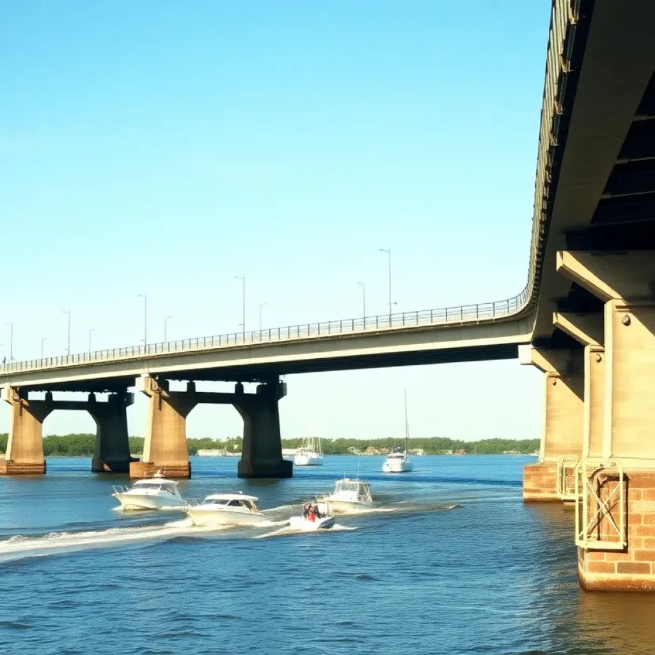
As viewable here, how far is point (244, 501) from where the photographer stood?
60.1 m

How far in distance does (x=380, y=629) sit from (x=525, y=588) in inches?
339

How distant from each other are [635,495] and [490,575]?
8590mm

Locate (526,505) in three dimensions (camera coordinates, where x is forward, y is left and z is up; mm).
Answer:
(75250, -14290, -12730)

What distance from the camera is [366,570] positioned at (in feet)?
133

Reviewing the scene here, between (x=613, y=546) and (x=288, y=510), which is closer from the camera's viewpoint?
(x=613, y=546)

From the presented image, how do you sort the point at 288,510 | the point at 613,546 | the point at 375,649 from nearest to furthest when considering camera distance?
the point at 375,649
the point at 613,546
the point at 288,510

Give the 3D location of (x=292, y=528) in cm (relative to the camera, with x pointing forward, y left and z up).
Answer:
(5659, 188, -1085)

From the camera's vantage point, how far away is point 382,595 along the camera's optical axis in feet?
113

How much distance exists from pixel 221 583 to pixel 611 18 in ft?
85.5

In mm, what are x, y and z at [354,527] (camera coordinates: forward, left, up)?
(59406, -1539, -11317)

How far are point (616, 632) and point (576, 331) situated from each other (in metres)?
30.0

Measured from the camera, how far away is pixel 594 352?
5497cm

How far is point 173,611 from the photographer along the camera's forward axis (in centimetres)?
3197

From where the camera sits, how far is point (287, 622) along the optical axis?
30219mm

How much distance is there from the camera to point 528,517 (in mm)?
63594

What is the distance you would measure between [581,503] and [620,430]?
256 inches

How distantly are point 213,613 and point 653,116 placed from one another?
18870mm

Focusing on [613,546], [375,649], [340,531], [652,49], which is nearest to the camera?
[652,49]

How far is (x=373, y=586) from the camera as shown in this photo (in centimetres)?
3653

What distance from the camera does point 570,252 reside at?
123 ft

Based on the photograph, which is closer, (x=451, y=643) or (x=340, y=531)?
(x=451, y=643)

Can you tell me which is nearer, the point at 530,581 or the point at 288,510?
the point at 530,581
